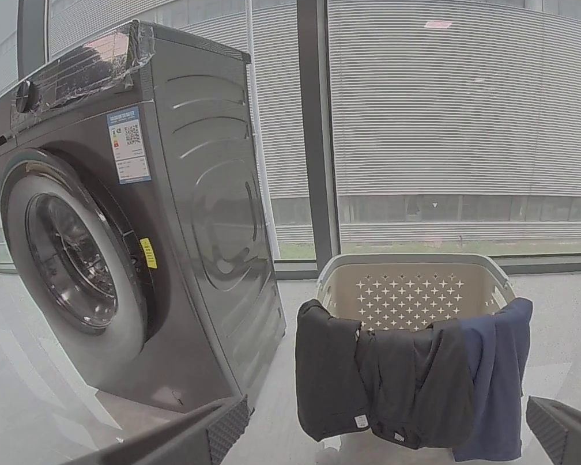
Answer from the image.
Input: Distance of the laundry basket located at <414, 293> from the lens?
Output: The depth is 66.5 centimetres.
Input: As seen in the photo, which lies farther from the camera: the spot at pixel <491, 248> or the spot at pixel <479, 342>?
Output: Probably the spot at pixel <491, 248>.
Input: distance the spot at pixel <303, 229> and the clothes located at <414, 380>
Output: Somewhere around 90.4 centimetres.
Input: Is distance camera to the spot at pixel <112, 200> smaller than 100 centimetres? True or false?
Output: True
Input: depth from camera for the clothes located at <414, 380>
Output: I'd estimate 42.4 centimetres.
Input: ok so the spot at pixel <303, 229> and the spot at pixel <123, 110>, which one is further away from the camera in this shot
Output: The spot at pixel <303, 229> lies farther out.
Input: Pick the farther one: the spot at pixel <469, 364> or the spot at pixel <355, 54>.
Output: The farther one is the spot at pixel <355, 54>.
